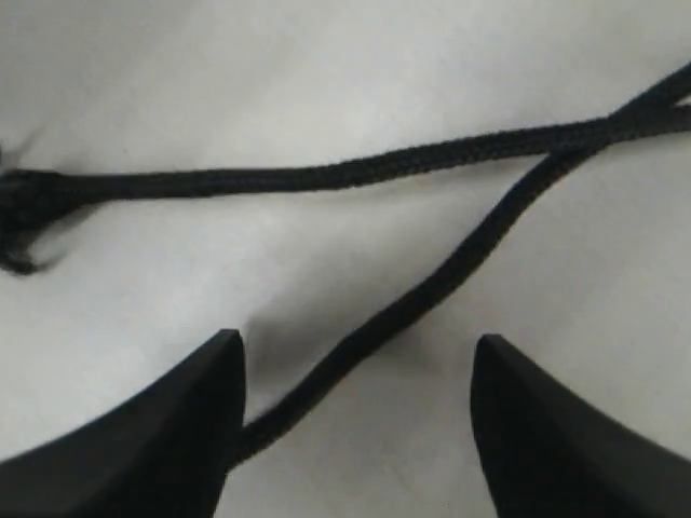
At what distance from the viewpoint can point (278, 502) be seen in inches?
5.32

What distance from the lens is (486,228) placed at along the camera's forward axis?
132 millimetres

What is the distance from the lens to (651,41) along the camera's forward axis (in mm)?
133

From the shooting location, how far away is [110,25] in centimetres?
14.1

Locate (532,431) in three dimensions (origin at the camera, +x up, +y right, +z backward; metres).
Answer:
(-0.031, 0.030, -0.086)

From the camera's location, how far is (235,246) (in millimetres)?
137

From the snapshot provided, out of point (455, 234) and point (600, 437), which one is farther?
point (455, 234)

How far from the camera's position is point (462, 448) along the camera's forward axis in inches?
5.25

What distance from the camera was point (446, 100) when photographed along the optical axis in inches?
5.33

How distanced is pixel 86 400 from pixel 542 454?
0.112 metres

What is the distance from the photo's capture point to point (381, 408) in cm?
13.4

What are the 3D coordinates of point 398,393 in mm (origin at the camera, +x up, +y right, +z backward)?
(-39, 14, -134)

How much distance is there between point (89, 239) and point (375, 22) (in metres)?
0.093

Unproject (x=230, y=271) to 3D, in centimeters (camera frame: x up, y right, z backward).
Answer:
(-0.8, -2.9, -13.7)

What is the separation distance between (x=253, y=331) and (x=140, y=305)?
30mm

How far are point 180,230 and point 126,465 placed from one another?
81mm

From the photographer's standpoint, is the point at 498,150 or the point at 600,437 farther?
the point at 498,150

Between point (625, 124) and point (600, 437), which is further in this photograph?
point (625, 124)

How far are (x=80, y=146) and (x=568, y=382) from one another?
13.8 centimetres

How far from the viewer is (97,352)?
0.138 metres

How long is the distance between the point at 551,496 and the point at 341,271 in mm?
71
